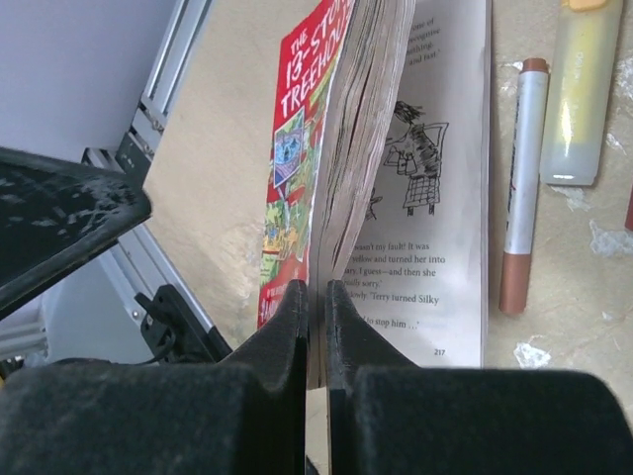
Camera distance of the point at [15, 127]?
1. 20 centimetres
2. 41 centimetres
3. 163 centimetres
4. 81 centimetres
Answer:
2.
Find the distance between the point at [622, 189] and the camera.
1. 8 centimetres
2. 12 centimetres
3. 19 centimetres
Answer:
3.
Need to know the nearer one: the point at [497, 363] or the point at [385, 241].
1. the point at [497, 363]
2. the point at [385, 241]
Answer:
1.
Tell me the depth offset from the point at [83, 189] to the point at [152, 282].
1. 31 centimetres
2. 128 centimetres
3. 63 centimetres
4. 15 centimetres
Answer:
1.
Checking: how far is the point at [45, 43] from my camera right now?
1. 37 centimetres
2. 82 centimetres
3. 179 centimetres
Answer:
1.
